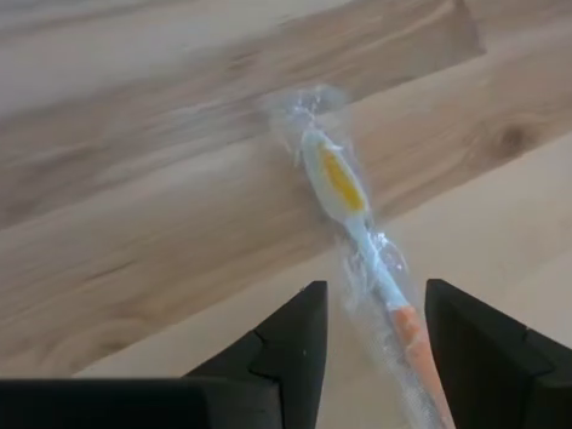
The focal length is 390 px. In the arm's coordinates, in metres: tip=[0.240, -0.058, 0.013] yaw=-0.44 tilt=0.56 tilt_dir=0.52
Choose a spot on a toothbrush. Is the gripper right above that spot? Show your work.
Toothbrush: pixel (336, 183)
Spot straight below the gripper: (350, 285)
Gap right in the picture ≈ -0.005 m
Gap up in the picture ≈ 0.035 m
Picture right, in the arm's axes = (cos(yaw), sin(yaw)) = (cos(-0.44), sin(-0.44)) = (0.905, -0.426)
Picture up, in the arm's axes = (-sin(yaw), cos(yaw)) = (0.426, 0.905)
Move = gap right * picture right + gap up * picture up = -0.005 * (0.905, -0.426) + 0.035 * (0.426, 0.905) = (0.010, 0.034) m
Target = tip + move = (0.240, -0.058) + (0.010, 0.034) = (0.250, -0.024) m
Length of the move = sqrt(0.010^2 + 0.034^2) = 0.035 m
Lined up (within 0.02 m)? 0.035 >= 0.02, so no
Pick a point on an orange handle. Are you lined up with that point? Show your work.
Orange handle: pixel (406, 319)
Spot straight below the gripper: (350, 285)
Gap right in the picture ≈ 0.021 m
Gap up in the picture ≈ -0.012 m
Picture right, in the arm's axes = (cos(yaw), sin(yaw)) = (cos(-0.44), sin(-0.44)) = (0.905, -0.426)
Picture up, in the arm's axes = (-sin(yaw), cos(yaw)) = (0.426, 0.905)
Move = gap right * picture right + gap up * picture up = 0.021 * (0.905, -0.426) + (-0.012) * (0.426, 0.905) = (0.014, -0.020) m
Target = tip + move = (0.240, -0.058) + (0.014, -0.020) = (0.254, -0.078) m
Length of the move = sqrt(0.014^2 + (-0.020)^2) = 0.024 m
Lined up (within 0.02 m)? 0.024 >= 0.02, so no
